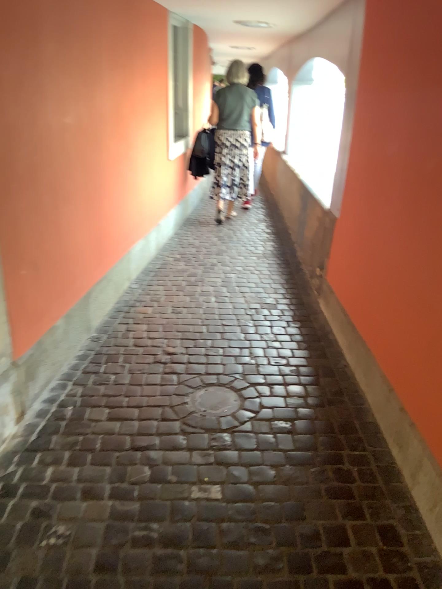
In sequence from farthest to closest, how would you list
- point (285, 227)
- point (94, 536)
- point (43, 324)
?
point (285, 227) > point (43, 324) > point (94, 536)

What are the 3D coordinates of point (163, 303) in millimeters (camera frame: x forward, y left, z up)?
(3389, 394, -109)

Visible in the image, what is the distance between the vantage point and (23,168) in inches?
82.0

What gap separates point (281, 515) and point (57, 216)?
173cm

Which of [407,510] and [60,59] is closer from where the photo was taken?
[407,510]

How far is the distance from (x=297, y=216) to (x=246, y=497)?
9.93 ft

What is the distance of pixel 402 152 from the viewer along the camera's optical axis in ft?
6.64

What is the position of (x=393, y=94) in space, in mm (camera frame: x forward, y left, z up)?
(2133, -759, 847)

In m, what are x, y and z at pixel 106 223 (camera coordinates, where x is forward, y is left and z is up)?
(3.24, 0.76, 0.43)

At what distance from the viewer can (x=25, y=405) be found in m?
2.23

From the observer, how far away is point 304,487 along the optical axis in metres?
1.89

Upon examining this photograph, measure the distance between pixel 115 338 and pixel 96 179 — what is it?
97cm

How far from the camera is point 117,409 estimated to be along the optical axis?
2297 millimetres

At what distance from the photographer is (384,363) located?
2.15 meters

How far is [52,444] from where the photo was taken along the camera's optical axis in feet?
6.78

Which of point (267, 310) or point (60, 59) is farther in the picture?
point (267, 310)

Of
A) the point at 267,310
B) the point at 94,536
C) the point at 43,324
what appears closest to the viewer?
the point at 94,536

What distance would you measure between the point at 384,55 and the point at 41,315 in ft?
6.64

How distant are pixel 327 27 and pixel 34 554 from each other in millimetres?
3584

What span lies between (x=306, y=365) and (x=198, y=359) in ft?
1.98

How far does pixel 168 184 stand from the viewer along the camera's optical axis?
15.9 ft

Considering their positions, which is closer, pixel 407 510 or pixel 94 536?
pixel 94 536

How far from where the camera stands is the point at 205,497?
1836mm
